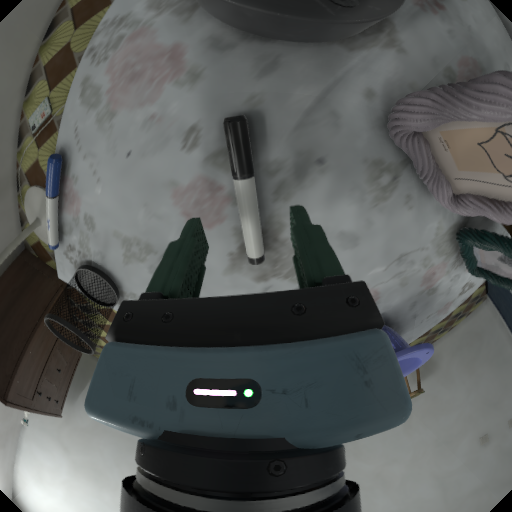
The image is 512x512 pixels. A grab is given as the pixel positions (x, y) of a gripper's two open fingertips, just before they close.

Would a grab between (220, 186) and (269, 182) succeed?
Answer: Yes

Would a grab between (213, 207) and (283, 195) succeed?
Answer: Yes

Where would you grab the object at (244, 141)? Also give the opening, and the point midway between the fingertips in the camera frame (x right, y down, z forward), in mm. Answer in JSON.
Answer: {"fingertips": [[224, 197], [269, 191]], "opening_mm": 39, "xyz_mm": [-8, -53, 174]}

